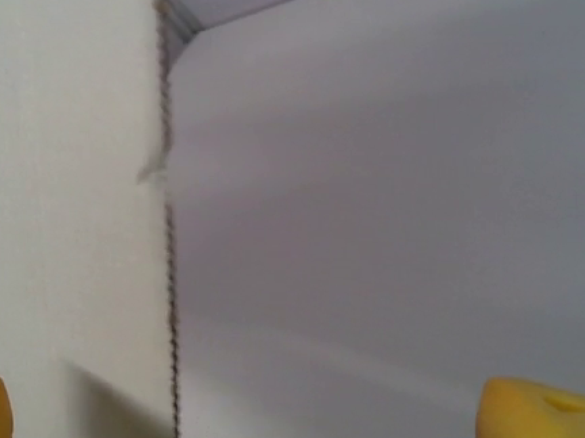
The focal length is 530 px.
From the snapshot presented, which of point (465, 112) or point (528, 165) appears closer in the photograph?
point (528, 165)

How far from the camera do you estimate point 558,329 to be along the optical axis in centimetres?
26.0

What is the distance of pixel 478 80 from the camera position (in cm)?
39.4

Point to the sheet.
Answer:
(14, 145)

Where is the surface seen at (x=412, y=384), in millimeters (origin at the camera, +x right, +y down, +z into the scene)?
(61, 86, 284)

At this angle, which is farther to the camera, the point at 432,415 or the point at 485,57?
the point at 485,57

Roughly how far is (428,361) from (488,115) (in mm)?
177

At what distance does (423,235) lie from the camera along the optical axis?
338 millimetres

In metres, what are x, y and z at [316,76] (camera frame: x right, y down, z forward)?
(0.023, -0.146, 0.537)

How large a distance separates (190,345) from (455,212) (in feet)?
0.70

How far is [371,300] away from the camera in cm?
33.1

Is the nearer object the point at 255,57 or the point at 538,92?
the point at 538,92

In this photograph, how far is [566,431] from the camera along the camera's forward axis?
7.6cm

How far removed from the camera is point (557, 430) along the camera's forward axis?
77 millimetres

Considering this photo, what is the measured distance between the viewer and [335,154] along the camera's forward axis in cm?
44.0

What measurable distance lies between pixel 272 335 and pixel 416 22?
1.038ft

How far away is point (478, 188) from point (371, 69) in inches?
7.66

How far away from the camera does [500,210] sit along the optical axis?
0.32m
